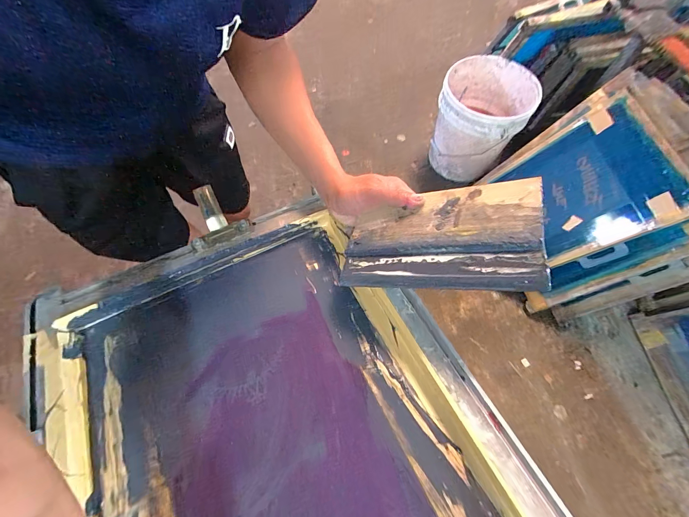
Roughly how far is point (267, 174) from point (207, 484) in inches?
46.81

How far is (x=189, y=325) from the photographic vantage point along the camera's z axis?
1.258 ft

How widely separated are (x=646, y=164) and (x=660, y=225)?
0.17 meters

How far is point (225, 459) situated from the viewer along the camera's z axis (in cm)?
31.6

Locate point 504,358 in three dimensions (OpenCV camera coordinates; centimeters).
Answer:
(54.8, 34.3, 106.0)

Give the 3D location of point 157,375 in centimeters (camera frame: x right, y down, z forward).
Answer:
(-21.6, 13.5, 35.7)

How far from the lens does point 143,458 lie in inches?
12.39

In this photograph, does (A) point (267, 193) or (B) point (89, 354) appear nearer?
(B) point (89, 354)

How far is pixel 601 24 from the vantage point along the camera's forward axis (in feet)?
3.14

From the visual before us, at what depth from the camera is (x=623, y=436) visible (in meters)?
0.98

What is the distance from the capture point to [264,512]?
0.29 metres

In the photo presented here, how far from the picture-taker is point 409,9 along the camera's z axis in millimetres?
1904

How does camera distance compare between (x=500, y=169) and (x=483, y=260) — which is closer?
(x=483, y=260)

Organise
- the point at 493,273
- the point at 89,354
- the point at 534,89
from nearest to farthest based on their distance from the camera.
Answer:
the point at 493,273 → the point at 89,354 → the point at 534,89

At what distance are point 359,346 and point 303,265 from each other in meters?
0.14

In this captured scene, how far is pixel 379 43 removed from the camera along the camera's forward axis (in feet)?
5.82

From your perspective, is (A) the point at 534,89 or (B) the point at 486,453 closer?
(B) the point at 486,453

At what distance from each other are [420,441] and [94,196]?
1.868ft

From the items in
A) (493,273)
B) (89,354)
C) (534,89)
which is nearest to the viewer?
(493,273)

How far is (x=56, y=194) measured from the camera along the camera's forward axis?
443 mm

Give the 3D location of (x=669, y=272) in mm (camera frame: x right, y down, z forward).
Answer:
(863, 38, 822)

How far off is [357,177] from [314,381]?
24.6cm

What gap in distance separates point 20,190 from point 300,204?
14.75 inches
